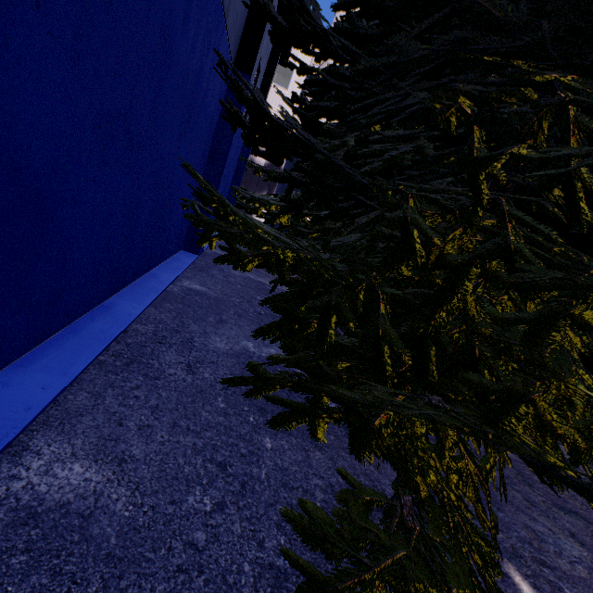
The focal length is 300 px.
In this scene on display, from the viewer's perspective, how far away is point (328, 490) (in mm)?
2627

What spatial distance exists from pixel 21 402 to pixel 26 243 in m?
1.24

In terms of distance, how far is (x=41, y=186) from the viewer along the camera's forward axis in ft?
7.43

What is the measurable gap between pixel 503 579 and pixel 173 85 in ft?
21.6

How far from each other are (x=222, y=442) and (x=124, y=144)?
336 cm

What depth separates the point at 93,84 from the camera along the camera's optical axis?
2.48 m

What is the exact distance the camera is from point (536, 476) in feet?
13.6

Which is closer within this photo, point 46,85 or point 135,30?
point 46,85

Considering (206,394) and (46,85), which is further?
(206,394)

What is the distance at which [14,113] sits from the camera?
72.4 inches

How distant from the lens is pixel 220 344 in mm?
4414

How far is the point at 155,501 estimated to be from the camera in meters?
2.02

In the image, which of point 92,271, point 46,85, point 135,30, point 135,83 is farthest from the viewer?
point 92,271

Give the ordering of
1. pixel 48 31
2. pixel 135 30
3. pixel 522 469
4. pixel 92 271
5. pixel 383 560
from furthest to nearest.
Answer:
pixel 522 469 → pixel 92 271 → pixel 135 30 → pixel 48 31 → pixel 383 560

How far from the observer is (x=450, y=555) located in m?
1.63

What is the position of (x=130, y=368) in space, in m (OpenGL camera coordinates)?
(-1.79, -0.77, -3.19)

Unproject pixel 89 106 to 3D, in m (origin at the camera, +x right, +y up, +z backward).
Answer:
(-1.76, 1.62, -2.52)

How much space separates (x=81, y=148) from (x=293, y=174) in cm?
208

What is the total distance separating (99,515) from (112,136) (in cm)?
330

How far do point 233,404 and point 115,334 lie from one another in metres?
1.71

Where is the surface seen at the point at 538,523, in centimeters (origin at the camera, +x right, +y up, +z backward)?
(264, -248, -323)

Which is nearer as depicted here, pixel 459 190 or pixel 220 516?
pixel 220 516

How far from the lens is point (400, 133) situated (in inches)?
118
